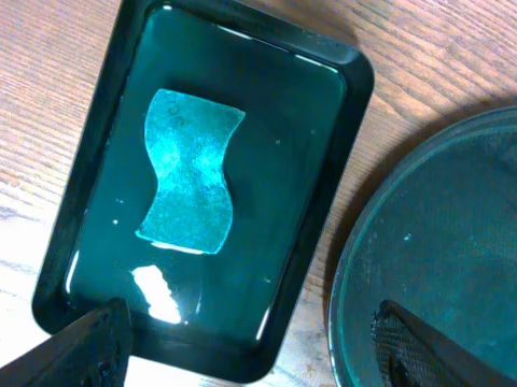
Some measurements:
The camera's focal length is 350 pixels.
**left or right of the jaws: the rectangular tray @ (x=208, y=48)**
left

**How far do the arm's fingertips sit from the green sponge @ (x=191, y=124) (centimeters)?**
18.6

**Advance the TCP 30 cm along its approach direction: would it remain short of the rectangular tray?**
No

